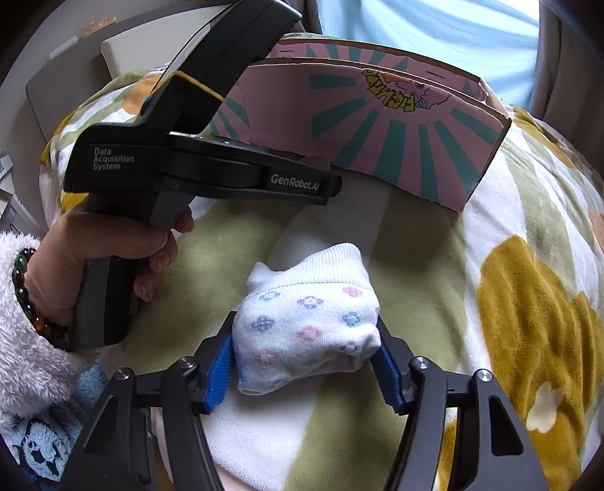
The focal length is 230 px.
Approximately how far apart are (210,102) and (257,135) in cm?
17.7

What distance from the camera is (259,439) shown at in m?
0.086

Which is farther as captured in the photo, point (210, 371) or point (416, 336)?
point (416, 336)

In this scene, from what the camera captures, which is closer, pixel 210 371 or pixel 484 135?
pixel 210 371

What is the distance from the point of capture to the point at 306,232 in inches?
6.80

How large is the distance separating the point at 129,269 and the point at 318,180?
0.112 m

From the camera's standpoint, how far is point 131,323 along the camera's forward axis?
12.3 cm

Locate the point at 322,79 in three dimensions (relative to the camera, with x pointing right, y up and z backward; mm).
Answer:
(16, 139, -140)

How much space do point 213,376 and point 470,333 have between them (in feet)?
0.454

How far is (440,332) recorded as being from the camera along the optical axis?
0.113m

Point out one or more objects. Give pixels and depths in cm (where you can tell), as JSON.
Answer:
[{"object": "fuzzy white sleeve", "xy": [26, 340]}, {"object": "beaded bracelet", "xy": [26, 298]}, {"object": "rolled white sock", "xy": [305, 321], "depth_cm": 8.4}]

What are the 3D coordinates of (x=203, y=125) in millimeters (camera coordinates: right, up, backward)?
(-38, 51, -72)

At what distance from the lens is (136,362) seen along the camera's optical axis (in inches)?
4.29

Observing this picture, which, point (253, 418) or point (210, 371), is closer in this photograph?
point (210, 371)

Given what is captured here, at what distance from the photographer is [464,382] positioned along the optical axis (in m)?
0.063

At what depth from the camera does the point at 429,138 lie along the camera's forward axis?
0.137 m

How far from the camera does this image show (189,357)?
0.243 ft

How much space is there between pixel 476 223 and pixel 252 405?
0.209 meters
